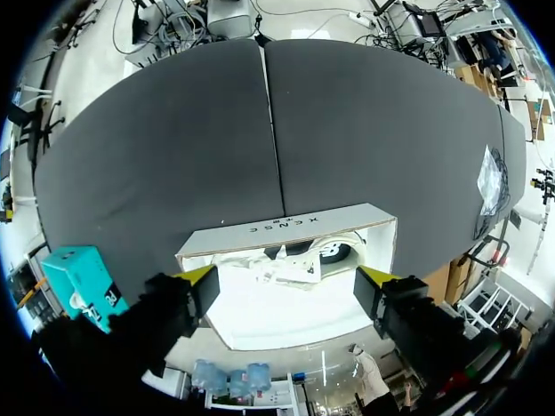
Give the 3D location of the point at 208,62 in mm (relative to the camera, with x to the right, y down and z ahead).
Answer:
(-141, -287, 271)

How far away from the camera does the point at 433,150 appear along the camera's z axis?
349 mm

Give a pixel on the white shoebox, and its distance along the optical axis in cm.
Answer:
(289, 228), 31.0 cm

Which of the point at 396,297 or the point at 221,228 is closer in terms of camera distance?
the point at 396,297

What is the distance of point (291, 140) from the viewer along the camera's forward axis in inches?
12.95

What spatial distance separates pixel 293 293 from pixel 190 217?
28.7cm

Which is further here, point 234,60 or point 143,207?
point 143,207

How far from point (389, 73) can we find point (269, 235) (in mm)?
446

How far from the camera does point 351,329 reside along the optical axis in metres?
0.362

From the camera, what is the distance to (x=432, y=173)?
366 millimetres

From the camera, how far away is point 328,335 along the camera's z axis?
1.196 feet

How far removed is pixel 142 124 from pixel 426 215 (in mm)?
733

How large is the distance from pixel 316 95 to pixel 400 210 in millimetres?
326

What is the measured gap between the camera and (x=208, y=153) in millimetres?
324

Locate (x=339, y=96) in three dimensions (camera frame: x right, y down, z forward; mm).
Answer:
(120, -220, 308)

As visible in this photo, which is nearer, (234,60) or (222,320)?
(234,60)

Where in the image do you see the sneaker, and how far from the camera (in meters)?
(302, 259), 0.283 meters

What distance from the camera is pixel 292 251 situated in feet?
0.980

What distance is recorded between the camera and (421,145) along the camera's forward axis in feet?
1.128
